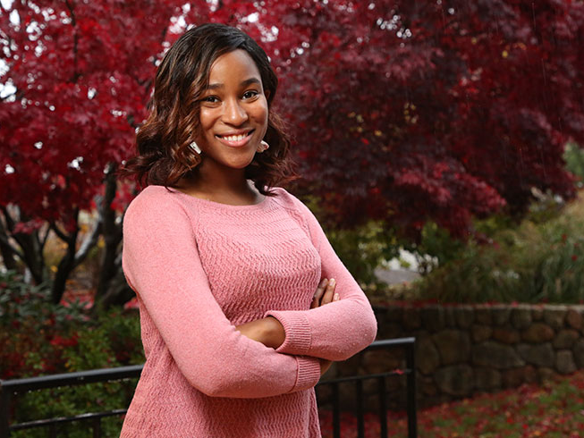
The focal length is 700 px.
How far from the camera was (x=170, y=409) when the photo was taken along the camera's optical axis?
1.52 m

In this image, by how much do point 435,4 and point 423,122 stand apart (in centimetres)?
95

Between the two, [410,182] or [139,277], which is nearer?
[139,277]

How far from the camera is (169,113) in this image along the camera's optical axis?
1595 mm

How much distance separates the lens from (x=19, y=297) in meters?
5.79

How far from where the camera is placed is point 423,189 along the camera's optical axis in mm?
5305

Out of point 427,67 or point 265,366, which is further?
point 427,67

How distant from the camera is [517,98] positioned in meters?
5.89

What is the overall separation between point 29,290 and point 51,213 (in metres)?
1.59

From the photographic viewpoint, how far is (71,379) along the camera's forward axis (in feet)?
7.32

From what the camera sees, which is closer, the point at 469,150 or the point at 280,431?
the point at 280,431

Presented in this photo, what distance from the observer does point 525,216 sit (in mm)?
8984

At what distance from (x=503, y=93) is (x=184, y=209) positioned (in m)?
5.05

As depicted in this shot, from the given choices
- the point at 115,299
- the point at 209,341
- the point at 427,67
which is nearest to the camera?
the point at 209,341

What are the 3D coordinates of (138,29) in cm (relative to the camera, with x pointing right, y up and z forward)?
(-97, 119, 439)

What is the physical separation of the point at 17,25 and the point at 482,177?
3.95 m

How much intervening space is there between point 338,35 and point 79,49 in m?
1.90

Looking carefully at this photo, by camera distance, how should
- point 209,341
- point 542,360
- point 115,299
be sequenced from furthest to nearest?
point 542,360, point 115,299, point 209,341

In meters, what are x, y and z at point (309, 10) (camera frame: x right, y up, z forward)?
(0.13, 1.54, 5.14)

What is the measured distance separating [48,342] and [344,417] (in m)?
3.91

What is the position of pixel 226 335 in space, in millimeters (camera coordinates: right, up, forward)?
(-134, -239, 1425)

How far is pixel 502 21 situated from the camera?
5254 mm

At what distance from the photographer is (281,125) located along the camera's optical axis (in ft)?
6.14
